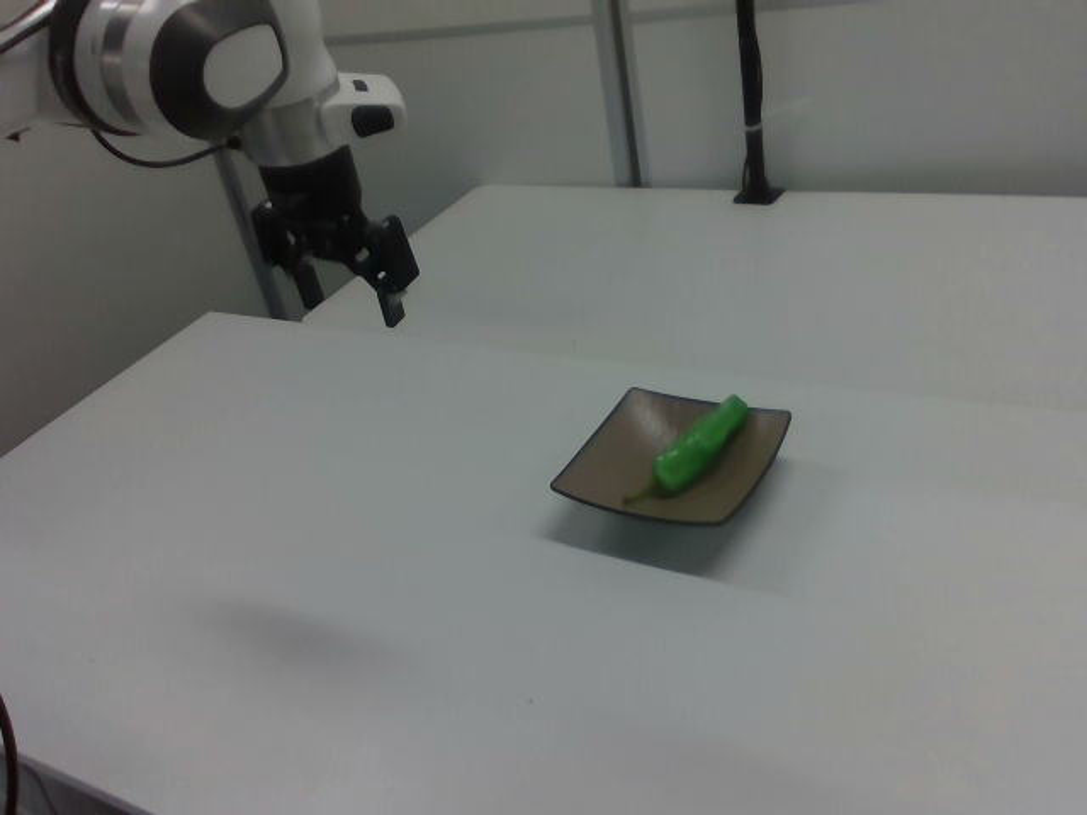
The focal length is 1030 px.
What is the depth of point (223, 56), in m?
0.674
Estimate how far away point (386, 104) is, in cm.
80.0
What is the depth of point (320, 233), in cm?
87.1
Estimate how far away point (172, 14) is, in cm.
66.0
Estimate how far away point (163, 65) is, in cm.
65.7
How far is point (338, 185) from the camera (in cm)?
82.7
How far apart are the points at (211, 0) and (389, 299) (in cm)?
28.9
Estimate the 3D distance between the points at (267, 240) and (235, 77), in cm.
23.7
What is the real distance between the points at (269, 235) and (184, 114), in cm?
23.1
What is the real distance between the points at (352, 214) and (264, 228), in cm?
10.1
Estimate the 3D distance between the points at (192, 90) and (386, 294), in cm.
26.3
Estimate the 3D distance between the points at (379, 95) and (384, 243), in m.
0.116
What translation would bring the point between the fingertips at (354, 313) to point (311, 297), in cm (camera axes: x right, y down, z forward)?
-4.1, -1.5, 0.9
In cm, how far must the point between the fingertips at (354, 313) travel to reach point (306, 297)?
4.6
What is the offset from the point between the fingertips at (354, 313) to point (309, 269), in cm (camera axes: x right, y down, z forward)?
-4.0, -4.0, 0.0
